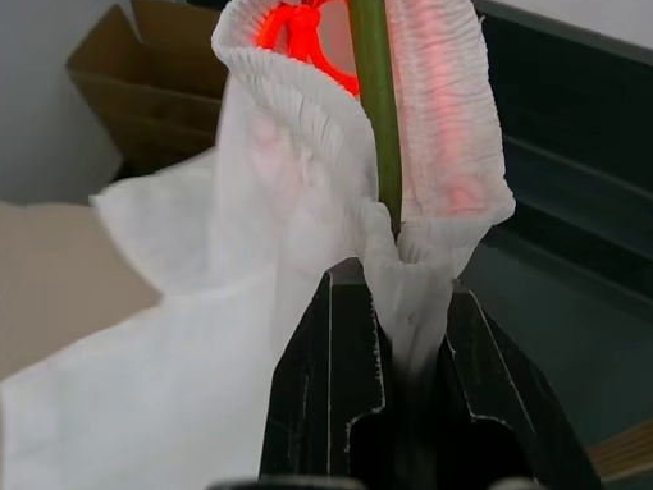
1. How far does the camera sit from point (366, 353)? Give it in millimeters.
Looks like 63 mm.
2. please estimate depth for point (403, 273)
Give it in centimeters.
Around 6.8 cm.
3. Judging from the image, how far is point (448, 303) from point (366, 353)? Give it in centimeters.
About 1.4 cm.
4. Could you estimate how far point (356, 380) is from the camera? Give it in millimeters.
It's 60 mm away.
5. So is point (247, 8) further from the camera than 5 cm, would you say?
yes
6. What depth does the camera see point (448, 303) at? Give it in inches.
Estimated at 2.7 in.
